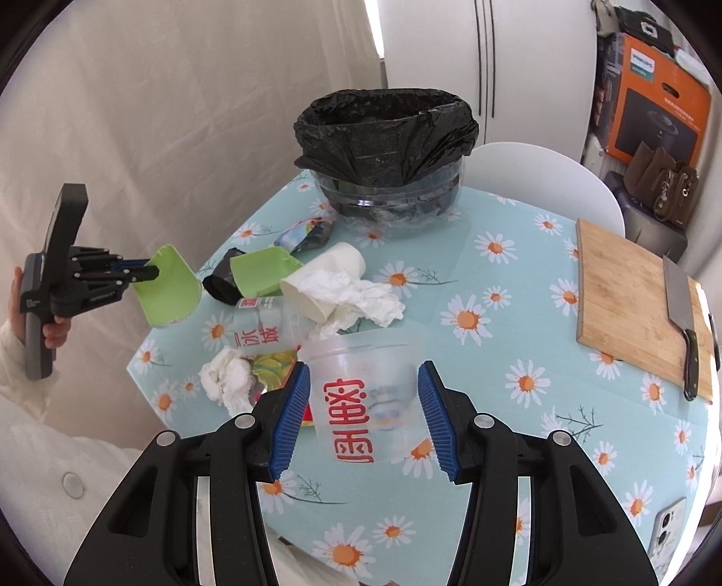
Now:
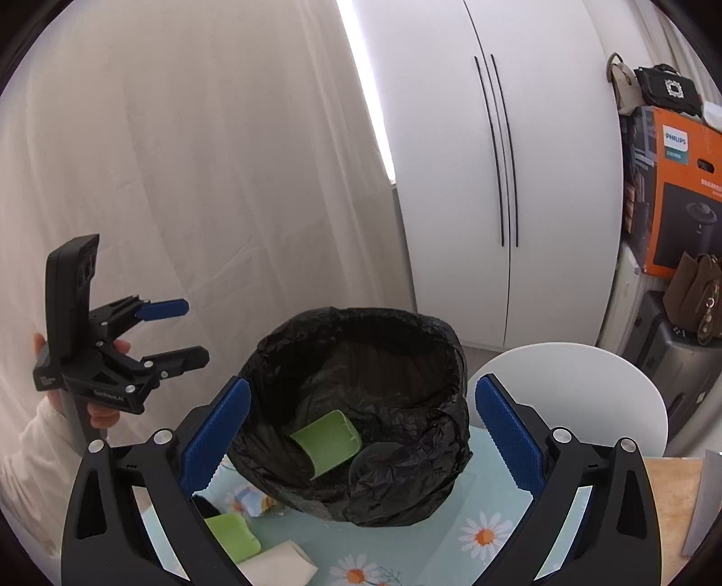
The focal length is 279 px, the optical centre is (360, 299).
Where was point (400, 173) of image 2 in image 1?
[388, 49]
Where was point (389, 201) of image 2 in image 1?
[377, 70]
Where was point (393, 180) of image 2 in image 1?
[381, 55]
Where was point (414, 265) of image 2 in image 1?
hidden
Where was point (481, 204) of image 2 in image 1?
[462, 78]
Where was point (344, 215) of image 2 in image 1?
[341, 73]
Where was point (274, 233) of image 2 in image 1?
[284, 78]
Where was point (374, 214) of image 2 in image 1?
[364, 77]
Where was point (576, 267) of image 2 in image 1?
[546, 142]
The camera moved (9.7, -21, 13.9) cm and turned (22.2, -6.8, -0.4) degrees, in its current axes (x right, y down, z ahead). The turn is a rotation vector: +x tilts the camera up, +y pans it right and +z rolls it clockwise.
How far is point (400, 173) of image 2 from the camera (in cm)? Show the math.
In image 1: (388, 49)
Lens distortion: too large to triangulate
Depth ≈ 114.5 cm
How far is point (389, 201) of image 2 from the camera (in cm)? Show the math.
In image 1: (377, 70)
Lens distortion: too large to triangulate
Depth ≈ 118.0 cm
